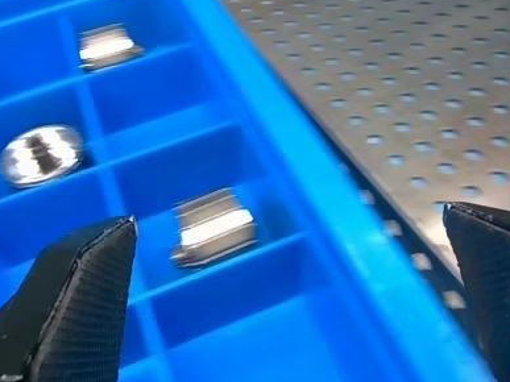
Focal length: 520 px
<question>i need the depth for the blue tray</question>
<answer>15.8 cm</answer>
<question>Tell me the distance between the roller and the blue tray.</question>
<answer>2.8 cm</answer>
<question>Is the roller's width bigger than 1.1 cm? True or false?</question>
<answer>true</answer>
